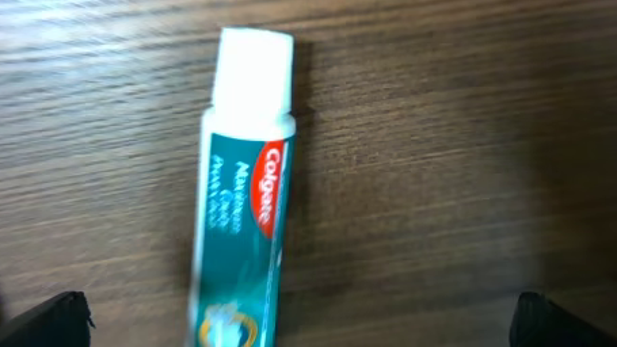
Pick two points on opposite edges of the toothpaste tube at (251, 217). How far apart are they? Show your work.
Physical size ≈ 2.0 cm
Edge pixels: (198, 213), (283, 220)
Size in pixels = √((283 − 198)² + (220 − 213)²) = 85 px
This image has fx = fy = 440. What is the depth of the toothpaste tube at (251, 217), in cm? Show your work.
Depth = focal length × physical size ÷ size in pixels = 440 × 2.0 ÷ 85 = 10.4 cm
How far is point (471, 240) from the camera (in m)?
0.127
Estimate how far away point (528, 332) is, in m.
0.089
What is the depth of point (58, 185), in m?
0.121
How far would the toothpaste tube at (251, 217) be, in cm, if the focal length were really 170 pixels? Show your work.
Depth = focal length × physical size ÷ size in pixels = 170 × 2.0 ÷ 85 = 4.0 cm
